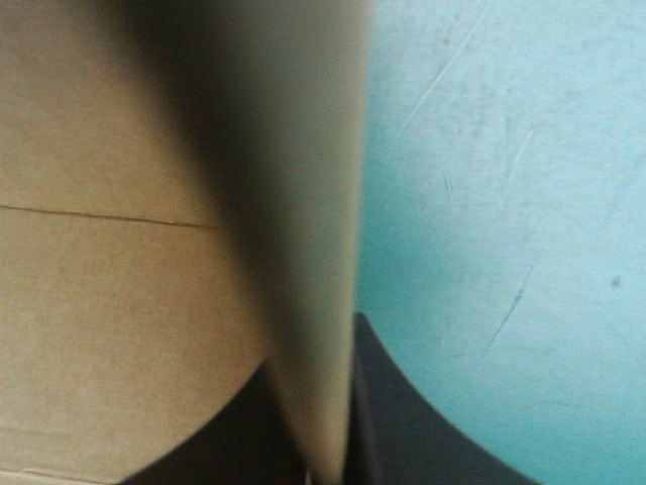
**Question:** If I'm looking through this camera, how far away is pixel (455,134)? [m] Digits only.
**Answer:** 0.191

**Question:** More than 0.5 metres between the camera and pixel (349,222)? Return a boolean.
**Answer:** False

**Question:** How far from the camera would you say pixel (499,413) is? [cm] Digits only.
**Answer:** 20.4

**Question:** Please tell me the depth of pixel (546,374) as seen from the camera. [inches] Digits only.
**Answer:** 7.8

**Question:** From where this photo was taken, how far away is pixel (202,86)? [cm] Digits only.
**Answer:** 18.9

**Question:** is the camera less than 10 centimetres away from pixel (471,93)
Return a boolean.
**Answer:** False

